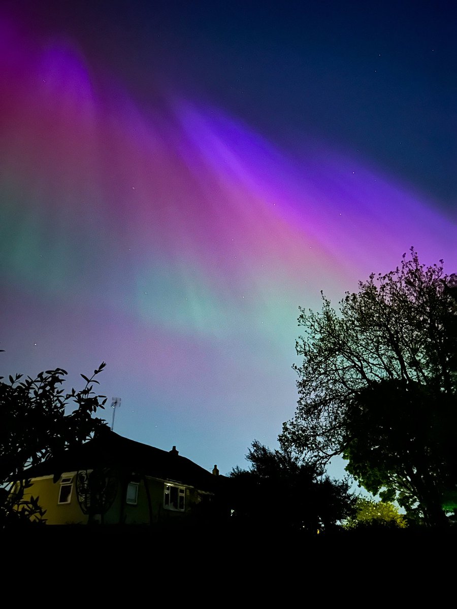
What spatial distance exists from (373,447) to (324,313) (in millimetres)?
10415

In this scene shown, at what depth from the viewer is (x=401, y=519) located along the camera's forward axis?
43312 millimetres

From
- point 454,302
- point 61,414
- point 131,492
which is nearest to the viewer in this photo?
point 61,414

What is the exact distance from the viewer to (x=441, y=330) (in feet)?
83.0

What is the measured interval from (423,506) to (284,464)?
13056 mm

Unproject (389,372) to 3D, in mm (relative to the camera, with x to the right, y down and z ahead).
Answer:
(11780, 4953, 28156)

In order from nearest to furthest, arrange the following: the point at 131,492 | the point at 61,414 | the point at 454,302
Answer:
the point at 61,414
the point at 454,302
the point at 131,492

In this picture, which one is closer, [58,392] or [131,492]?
[58,392]

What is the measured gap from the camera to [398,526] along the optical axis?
34.4ft

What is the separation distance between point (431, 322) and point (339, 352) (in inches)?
263

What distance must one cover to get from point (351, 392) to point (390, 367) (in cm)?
339

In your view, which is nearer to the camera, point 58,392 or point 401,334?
point 58,392

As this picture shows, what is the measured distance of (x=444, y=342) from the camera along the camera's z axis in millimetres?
24922

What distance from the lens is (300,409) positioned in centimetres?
2906

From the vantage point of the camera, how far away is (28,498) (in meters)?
30.8

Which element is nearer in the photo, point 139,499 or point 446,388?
point 446,388

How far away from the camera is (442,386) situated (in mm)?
25953

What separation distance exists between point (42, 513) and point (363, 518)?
224ft

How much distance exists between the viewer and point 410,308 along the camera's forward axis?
88.9 feet

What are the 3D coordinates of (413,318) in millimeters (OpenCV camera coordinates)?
(12856, 970, 26766)

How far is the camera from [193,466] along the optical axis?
41781mm

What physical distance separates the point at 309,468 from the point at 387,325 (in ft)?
38.5

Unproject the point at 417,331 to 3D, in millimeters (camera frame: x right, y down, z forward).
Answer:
(13177, 1893, 26844)
